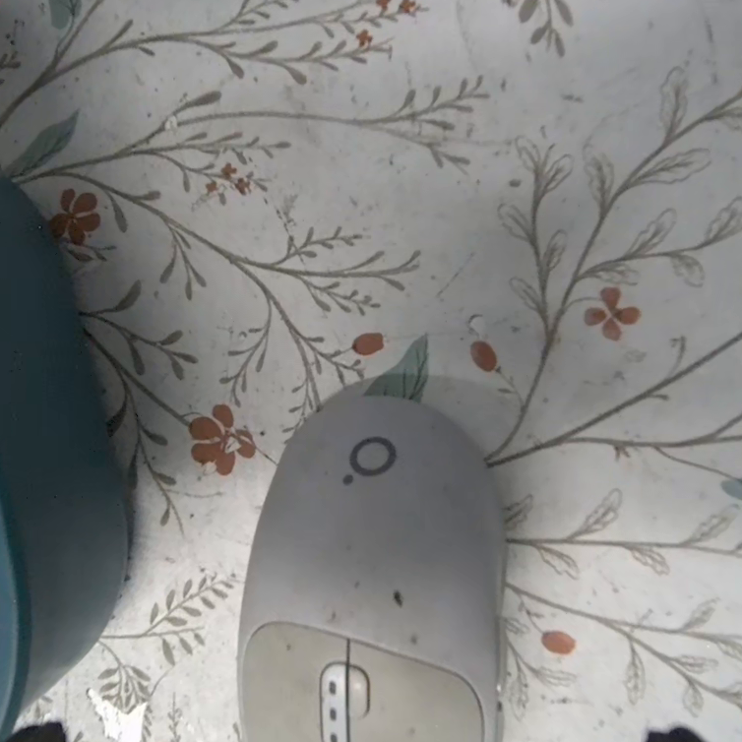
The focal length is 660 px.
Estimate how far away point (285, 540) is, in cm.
15.5
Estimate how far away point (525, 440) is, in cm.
17.3
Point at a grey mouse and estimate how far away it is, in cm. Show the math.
Pixel: (369, 623)
Opposite edges: (238, 628), (500, 636)
Span in the image = sqrt((500 - 238)**2 + (636 - 628)**2) = 262 px
Actual span ~ 6.0 cm
Distance from the camera = focal length * actual span / span in the image = 660 * 6.0 / 262 = 15.1 cm
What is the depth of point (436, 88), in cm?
17.6
